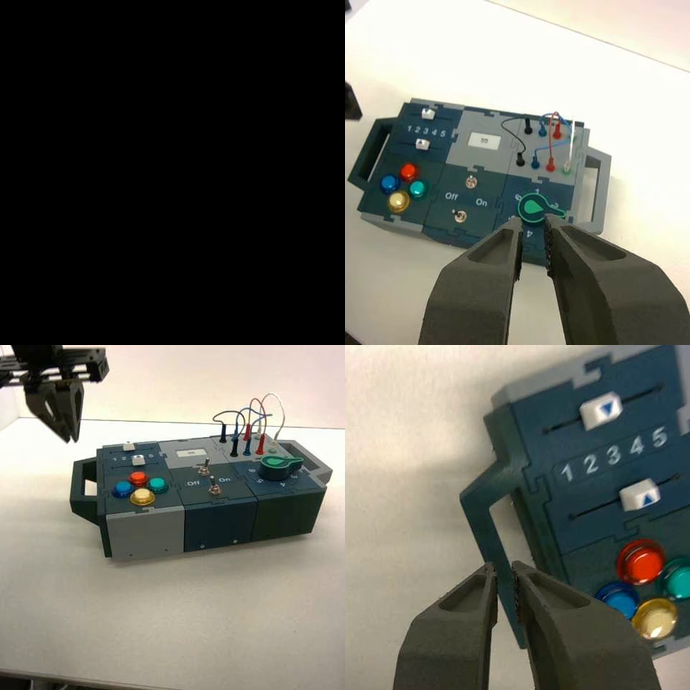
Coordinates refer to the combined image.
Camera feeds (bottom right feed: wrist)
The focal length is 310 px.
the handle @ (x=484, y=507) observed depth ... 193 millimetres.
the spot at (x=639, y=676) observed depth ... 72 millimetres.
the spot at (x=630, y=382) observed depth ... 190 millimetres.
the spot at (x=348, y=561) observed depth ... 274 millimetres.
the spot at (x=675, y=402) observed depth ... 199 millimetres.
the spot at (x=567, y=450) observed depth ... 193 millimetres.
